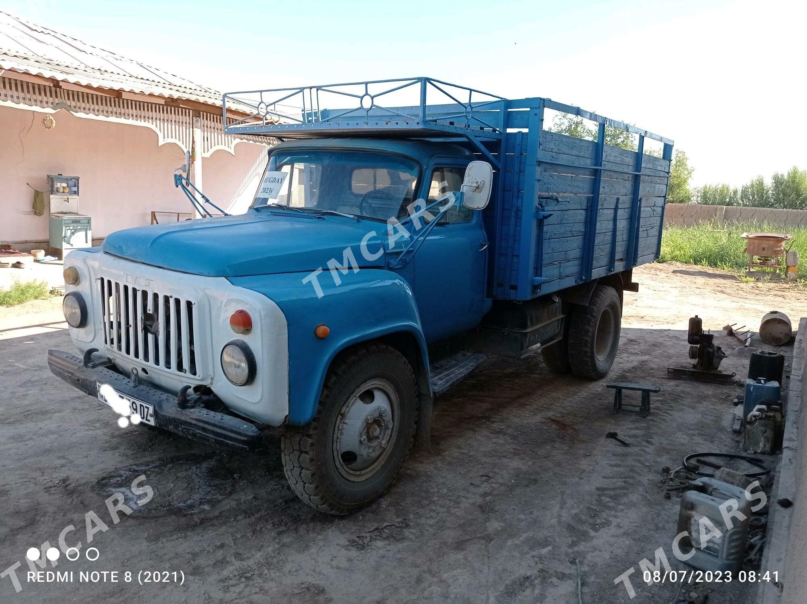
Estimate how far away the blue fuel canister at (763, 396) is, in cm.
494.9
